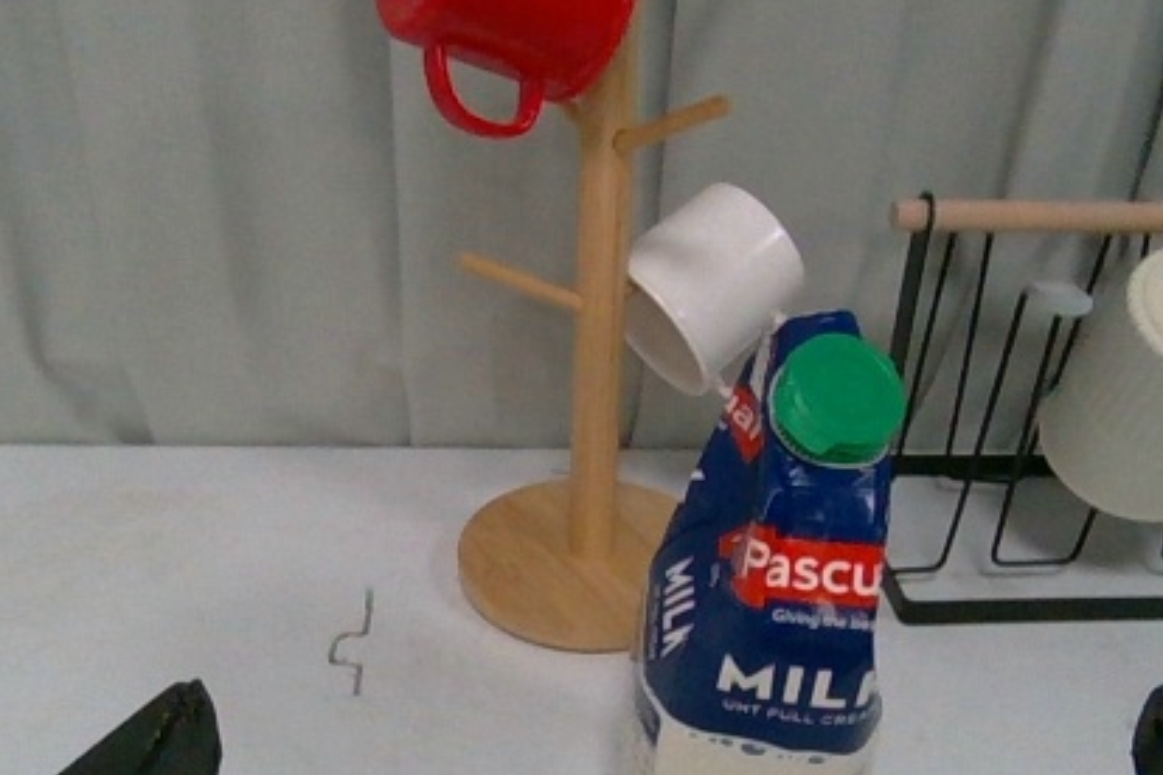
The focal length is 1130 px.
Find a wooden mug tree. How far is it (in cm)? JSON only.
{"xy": [557, 554], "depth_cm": 52.7}
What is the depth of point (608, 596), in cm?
50.3
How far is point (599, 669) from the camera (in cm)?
48.0
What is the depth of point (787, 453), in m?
0.274
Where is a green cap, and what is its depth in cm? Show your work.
Pixel: (838, 391)
Opposite edges: (779, 379), (899, 419)
Apparent size = √((899 − 779)² + (419 − 379)²) = 126 px
True size ≈ 2.9 cm
Depth = focal length × true size ÷ apparent size = 1130 × 2.9 ÷ 126 = 26.0 cm
